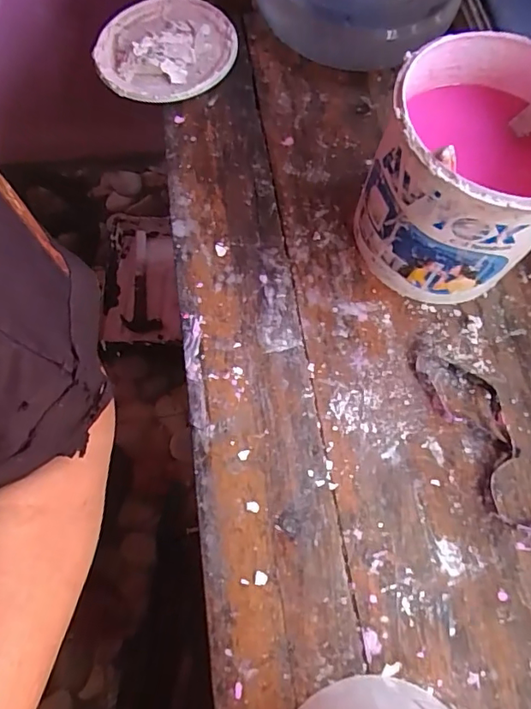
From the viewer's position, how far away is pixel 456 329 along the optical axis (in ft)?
1.693

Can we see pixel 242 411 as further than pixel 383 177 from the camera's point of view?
Yes

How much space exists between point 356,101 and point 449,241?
28.5 centimetres

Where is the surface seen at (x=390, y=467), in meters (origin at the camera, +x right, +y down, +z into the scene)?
(0.112, 0.099, 0.472)

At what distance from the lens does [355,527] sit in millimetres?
455

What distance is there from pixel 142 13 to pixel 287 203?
1.076ft

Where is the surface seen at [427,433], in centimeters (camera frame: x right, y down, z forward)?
(15.0, 7.0, 48.2)

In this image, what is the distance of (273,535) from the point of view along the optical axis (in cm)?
44.9

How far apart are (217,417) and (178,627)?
67.2 centimetres

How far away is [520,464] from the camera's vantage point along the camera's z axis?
0.474m

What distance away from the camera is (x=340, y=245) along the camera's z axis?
539mm

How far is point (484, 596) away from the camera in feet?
1.452

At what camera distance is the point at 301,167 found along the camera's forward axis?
0.566m

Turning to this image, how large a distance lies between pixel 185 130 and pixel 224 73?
100mm

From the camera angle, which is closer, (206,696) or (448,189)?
(448,189)

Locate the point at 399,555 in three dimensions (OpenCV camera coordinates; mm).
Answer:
(112, 165, 449)

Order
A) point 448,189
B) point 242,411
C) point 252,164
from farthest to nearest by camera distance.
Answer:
1. point 252,164
2. point 242,411
3. point 448,189

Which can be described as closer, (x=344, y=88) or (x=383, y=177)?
(x=383, y=177)

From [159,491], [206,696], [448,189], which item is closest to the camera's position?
[448,189]

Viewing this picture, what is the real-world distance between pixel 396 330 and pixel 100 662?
0.852 metres

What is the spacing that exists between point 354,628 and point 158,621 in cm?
67.4

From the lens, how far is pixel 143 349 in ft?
3.752

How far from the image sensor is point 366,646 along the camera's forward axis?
429 mm
